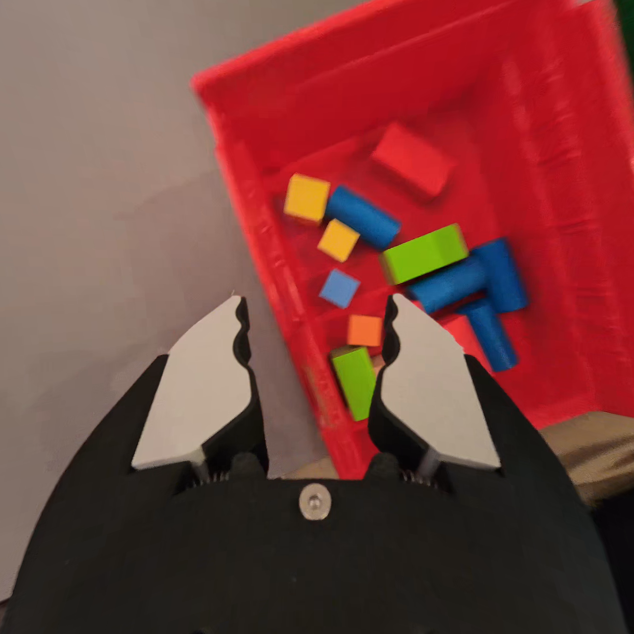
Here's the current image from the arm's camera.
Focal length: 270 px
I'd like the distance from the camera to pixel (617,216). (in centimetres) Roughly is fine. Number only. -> 16
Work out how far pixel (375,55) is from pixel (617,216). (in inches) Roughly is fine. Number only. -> 7
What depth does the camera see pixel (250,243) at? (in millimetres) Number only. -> 147
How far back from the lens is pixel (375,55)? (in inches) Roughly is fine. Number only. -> 6
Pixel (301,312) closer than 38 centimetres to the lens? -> Yes.
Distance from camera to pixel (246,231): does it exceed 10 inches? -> No.
